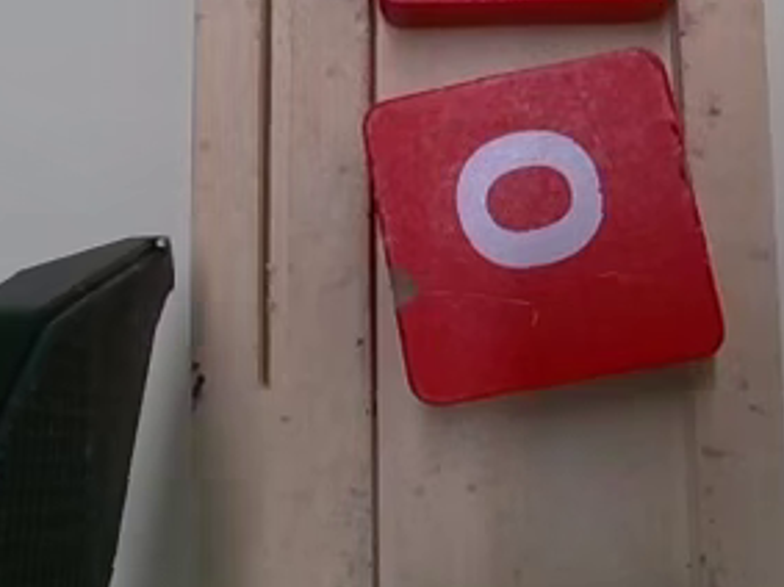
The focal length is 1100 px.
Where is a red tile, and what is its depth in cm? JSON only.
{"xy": [560, 272], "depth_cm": 10.1}
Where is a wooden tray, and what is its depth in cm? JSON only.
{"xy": [560, 549], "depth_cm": 10.6}
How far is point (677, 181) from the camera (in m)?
0.102
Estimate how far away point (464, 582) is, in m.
0.106
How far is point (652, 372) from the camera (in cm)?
10.8
